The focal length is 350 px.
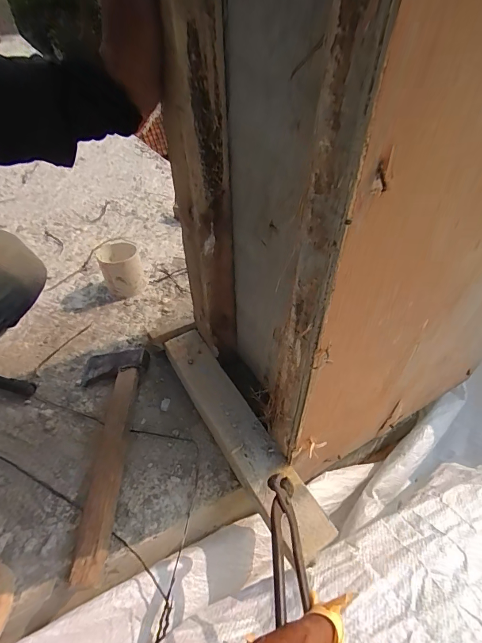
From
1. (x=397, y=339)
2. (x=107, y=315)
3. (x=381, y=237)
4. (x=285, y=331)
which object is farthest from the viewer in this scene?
(x=107, y=315)

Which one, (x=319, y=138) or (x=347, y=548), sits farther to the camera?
(x=347, y=548)

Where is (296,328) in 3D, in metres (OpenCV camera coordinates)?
(0.045, 0.006, 0.283)

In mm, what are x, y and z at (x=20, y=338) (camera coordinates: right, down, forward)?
(-399, 31, 633)

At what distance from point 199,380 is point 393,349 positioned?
10.62 inches

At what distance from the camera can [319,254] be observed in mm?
219

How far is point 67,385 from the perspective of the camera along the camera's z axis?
560mm

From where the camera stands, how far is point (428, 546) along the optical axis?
0.41 meters

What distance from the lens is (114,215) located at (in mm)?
914

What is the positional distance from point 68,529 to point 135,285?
0.41 meters

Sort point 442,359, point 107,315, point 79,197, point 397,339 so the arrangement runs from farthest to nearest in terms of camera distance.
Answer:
point 79,197 → point 107,315 → point 442,359 → point 397,339

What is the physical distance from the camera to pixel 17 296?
0.47 metres

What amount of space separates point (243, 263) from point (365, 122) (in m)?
0.27

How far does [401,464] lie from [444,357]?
22.4 centimetres

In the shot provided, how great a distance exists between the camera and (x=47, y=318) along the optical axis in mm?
658

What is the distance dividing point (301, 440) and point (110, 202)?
0.84 m

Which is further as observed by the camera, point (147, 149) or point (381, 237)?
point (147, 149)

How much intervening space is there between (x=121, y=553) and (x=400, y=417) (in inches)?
16.95

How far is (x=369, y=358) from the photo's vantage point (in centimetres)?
33.7

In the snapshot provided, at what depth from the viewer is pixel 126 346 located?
1.973ft

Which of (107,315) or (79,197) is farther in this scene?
(79,197)

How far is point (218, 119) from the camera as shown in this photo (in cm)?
31.2

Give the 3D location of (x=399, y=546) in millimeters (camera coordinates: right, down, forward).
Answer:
(186, 264, 412)
